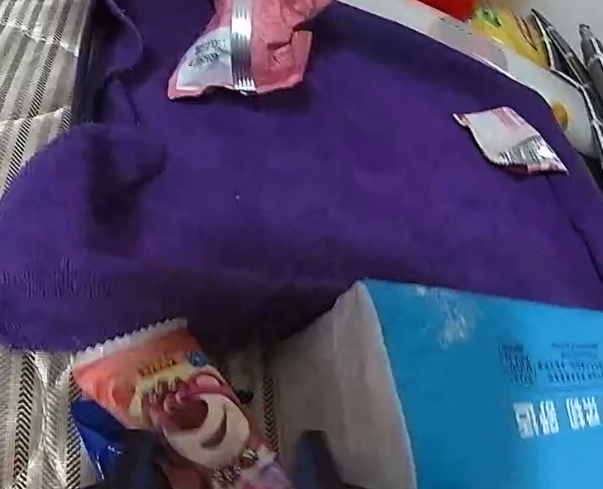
what's the real distance the purple towel near (300, 206) to the long pink bear-print snack pack near (226, 470)
Roughly is fine. 13 cm.
Which sits closer to the camera, the spot at pixel (557, 368) or the spot at pixel (389, 20), in this frame? The spot at pixel (557, 368).
how far away is the spot at pixel (557, 368) from the small silver-pink packet near (511, 140)
Roughly is fine. 22 cm.
What's the distance to the long pink bear-print snack pack near (226, 470) from the camera position? Roughly is fine. 11 cm.
ok so the small silver-pink packet near (511, 140) and the purple towel near (300, 206), which one is further away from the camera in this shot The small silver-pink packet.
In this picture, how far from the camera is the spot at pixel (555, 433)? Roughly is fine. 13 cm.
quick q: the spot at pixel (189, 278) under 20 cm from the cam? (Y/N) Y.
Tell me the distance from the viewpoint to the spot at pixel (15, 249). Roughly is fine. 12 cm.
